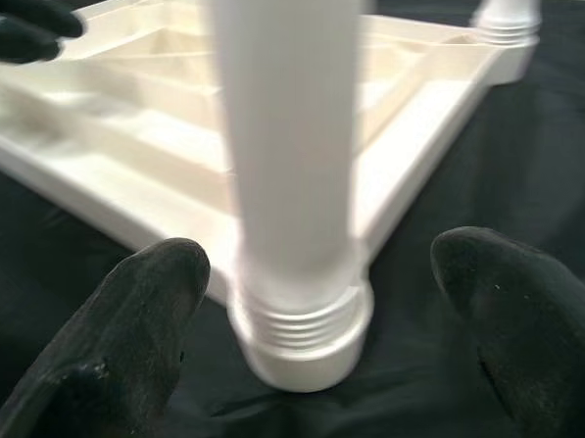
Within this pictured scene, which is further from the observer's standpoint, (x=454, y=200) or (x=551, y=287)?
(x=454, y=200)

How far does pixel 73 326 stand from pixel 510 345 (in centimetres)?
7.5

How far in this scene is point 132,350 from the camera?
6.3 centimetres

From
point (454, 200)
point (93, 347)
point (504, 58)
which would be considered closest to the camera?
point (93, 347)

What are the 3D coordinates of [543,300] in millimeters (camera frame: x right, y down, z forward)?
(42, 14, 67)

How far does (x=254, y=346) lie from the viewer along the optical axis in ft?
0.41

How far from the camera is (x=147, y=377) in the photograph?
2.53 inches

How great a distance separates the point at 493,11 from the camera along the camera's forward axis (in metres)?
0.30

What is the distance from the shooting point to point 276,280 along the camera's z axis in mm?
111

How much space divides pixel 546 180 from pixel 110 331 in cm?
22.7

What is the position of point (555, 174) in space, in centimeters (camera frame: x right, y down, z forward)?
(14.4, -2.4, 21.7)

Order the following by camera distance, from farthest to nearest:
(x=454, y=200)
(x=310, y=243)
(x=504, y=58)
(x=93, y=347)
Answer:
(x=504, y=58), (x=454, y=200), (x=310, y=243), (x=93, y=347)

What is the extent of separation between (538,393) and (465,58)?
29.3 cm

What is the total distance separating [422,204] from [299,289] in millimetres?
118

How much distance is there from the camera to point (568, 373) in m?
0.06

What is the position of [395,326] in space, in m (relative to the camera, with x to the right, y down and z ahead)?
(0.038, 0.040, 0.146)

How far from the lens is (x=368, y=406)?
5.02 inches

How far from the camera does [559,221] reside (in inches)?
7.39

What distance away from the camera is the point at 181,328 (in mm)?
79

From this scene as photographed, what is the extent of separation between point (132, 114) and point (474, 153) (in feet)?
0.77

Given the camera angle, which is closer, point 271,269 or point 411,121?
point 271,269

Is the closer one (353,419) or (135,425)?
(135,425)
